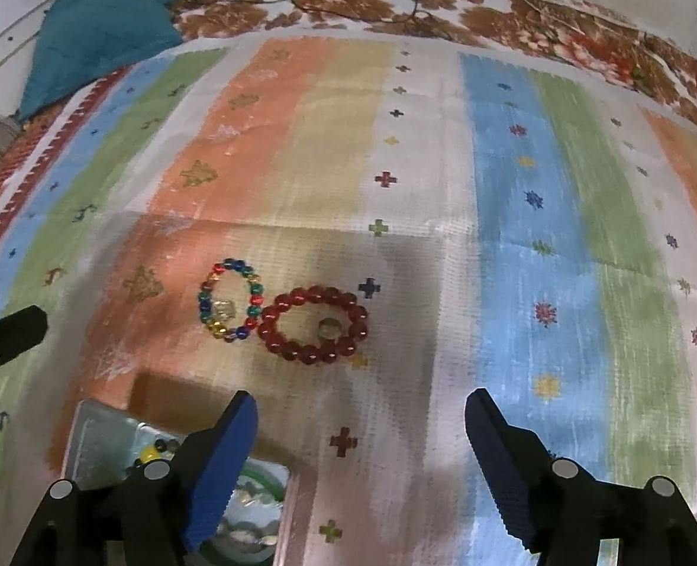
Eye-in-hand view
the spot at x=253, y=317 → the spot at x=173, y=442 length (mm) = 108
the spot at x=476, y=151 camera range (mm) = 347
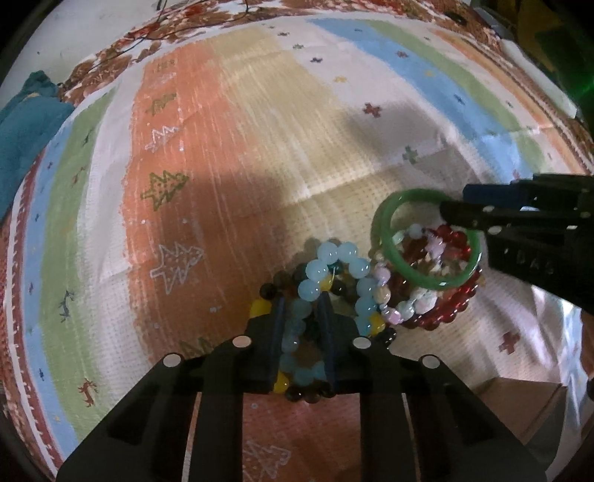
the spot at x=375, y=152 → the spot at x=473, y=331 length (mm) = 152
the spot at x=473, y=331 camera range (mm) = 115
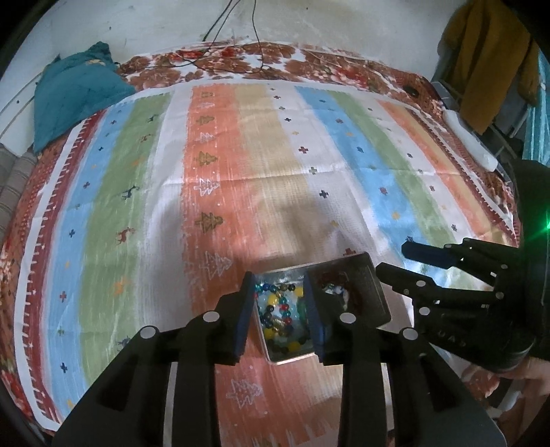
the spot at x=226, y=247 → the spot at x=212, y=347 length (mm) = 219
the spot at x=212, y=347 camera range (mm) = 65
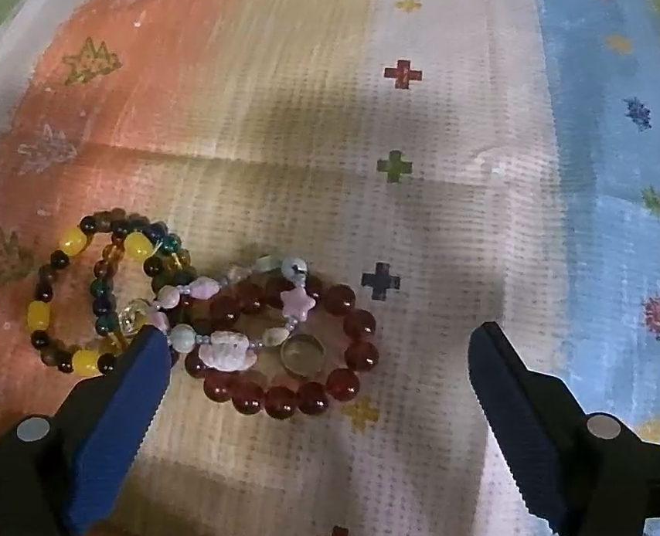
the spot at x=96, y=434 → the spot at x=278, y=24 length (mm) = 251
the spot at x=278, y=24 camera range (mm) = 254
